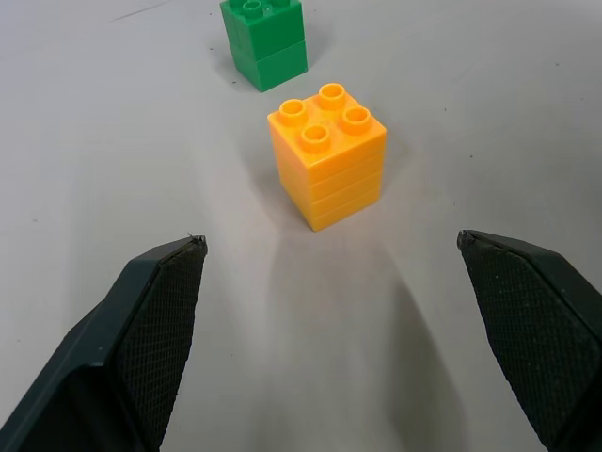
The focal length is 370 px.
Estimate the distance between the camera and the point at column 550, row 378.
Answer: 0.065 meters
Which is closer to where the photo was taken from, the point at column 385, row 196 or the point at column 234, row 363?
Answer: The point at column 234, row 363
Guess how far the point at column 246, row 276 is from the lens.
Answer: 0.142 meters
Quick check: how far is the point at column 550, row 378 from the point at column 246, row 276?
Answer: 0.101 meters
